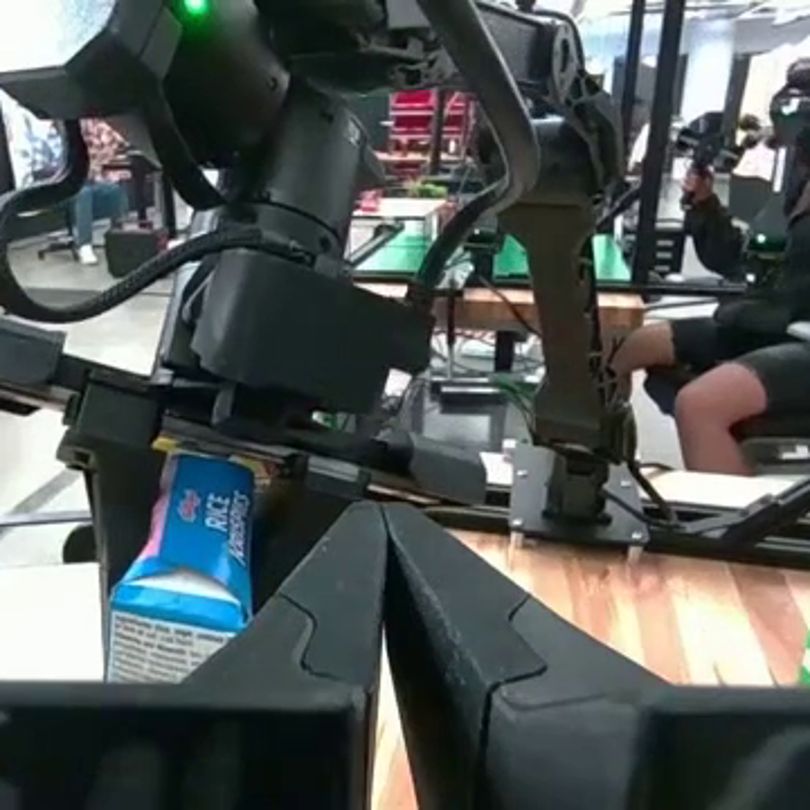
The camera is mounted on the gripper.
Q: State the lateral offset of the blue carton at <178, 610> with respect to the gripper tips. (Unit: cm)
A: 4.8 cm left
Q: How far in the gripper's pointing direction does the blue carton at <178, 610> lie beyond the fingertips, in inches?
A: Approximately 2.6 in
